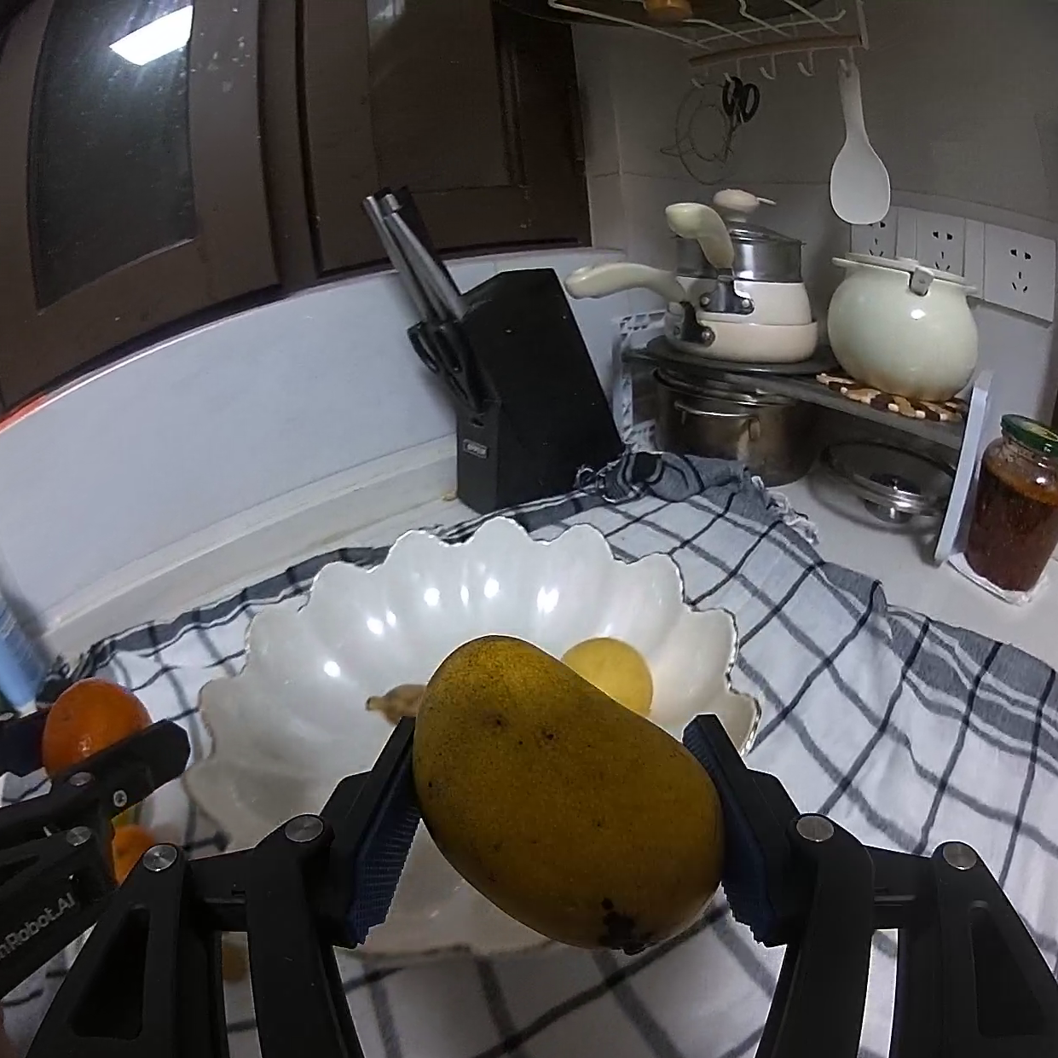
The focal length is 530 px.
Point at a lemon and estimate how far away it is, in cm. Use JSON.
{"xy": [609, 663], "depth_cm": 25.4}
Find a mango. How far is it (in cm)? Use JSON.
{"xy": [571, 810], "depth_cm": 8.0}
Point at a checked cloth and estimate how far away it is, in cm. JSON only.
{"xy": [922, 732], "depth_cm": 25.5}
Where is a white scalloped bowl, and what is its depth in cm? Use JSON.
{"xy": [291, 725], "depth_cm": 27.8}
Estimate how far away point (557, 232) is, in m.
0.57
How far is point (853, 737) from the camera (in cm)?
26.6
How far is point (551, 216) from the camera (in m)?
0.55
